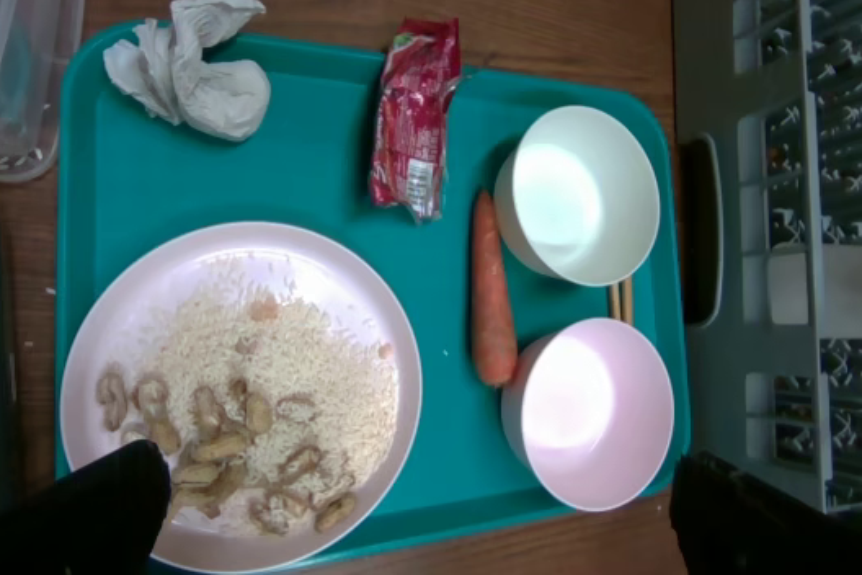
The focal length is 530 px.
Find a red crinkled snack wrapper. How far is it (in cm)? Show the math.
Location: (422, 69)
Endpoints: (402, 204), (428, 21)
Size in the image = sqrt((428 - 402)^2 + (204 - 21)^2) = 185 px
Actual size ≈ 11.6 cm
Depth = focal length * actual size / size in the image = 530 * 11.6 / 185 = 33.2 cm
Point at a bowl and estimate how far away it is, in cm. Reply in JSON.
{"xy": [588, 396], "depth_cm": 37.2}
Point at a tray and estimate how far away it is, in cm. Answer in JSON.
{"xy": [160, 182], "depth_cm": 29.5}
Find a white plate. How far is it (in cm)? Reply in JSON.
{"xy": [283, 254], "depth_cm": 30.4}
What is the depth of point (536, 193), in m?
0.37
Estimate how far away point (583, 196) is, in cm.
38.7
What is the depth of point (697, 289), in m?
0.42
